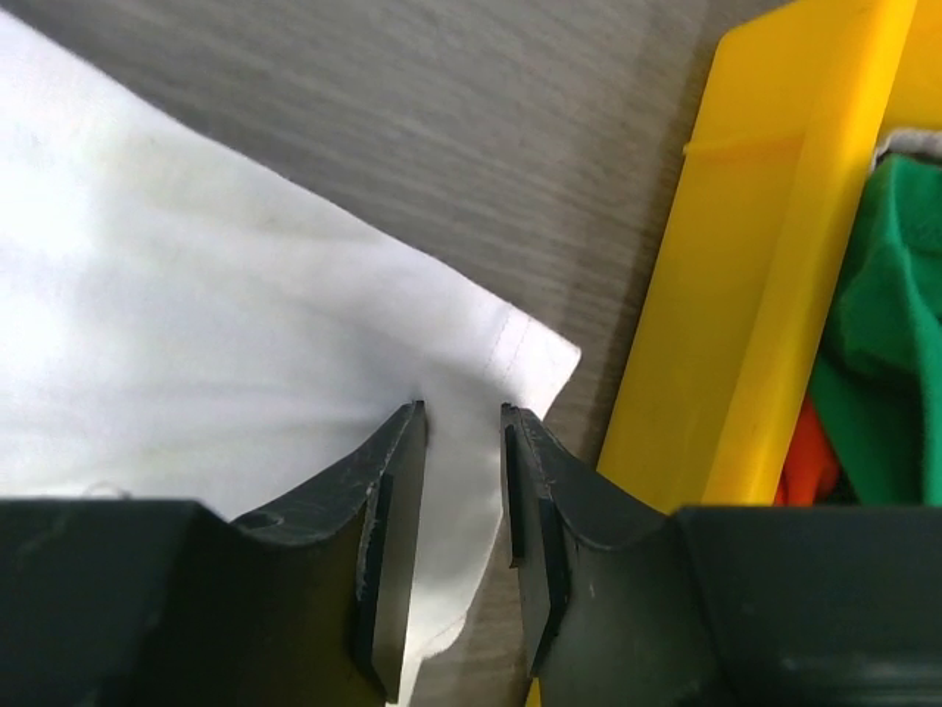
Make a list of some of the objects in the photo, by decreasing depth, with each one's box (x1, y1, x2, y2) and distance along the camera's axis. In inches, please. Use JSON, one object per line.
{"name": "yellow plastic bin", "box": [599, 0, 942, 511], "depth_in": 5.9}
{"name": "red cloth", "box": [774, 396, 840, 507], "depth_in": 5.2}
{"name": "green cloth", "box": [811, 156, 942, 505], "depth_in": 4.8}
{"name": "white cloth", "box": [0, 13, 578, 695], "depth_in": 4.7}

